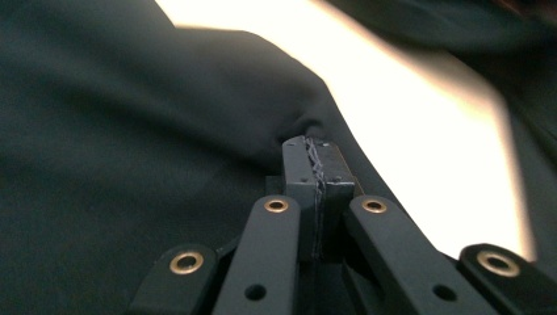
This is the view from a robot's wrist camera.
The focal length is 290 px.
- what depth is the spot at pixel 21,221 at
- 10.3 cm
- I'd like the distance from the camera to the spot at pixel 79,162.
- 12.5 cm
- How far does the spot at pixel 160,227 sit from the spot at pixel 42,193?
- 4.7 cm
- Who's closer to the camera, the spot at pixel 142,29 or the spot at pixel 103,255?
- the spot at pixel 103,255
- How far does the spot at pixel 183,116 lie from the point of view of this shot?
- 15.7 cm
- Estimate the camera's range to the spot at pixel 160,227.
- 12.0 cm
- Estimate how far from the lens the spot at pixel 42,193 is.
- 11.1 cm
- How far apart, point to point, are the spot at pixel 142,29 and the spot at pixel 21,221?
- 12.2 cm
